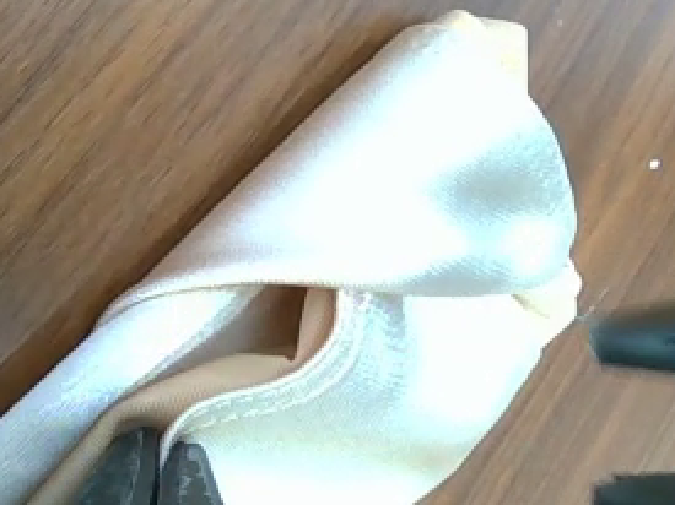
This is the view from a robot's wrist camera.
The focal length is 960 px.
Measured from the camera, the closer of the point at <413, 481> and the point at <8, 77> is the point at <8, 77>.
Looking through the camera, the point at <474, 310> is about 17.9 centimeters away.
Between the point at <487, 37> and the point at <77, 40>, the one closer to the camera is the point at <77, 40>.
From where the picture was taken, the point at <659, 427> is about 35.0 centimeters away.
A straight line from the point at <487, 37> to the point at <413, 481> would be 8.7 centimeters long.
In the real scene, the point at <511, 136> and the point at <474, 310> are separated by 3.2 centimeters, point to point.
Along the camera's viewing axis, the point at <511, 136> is 18.0 centimeters out.
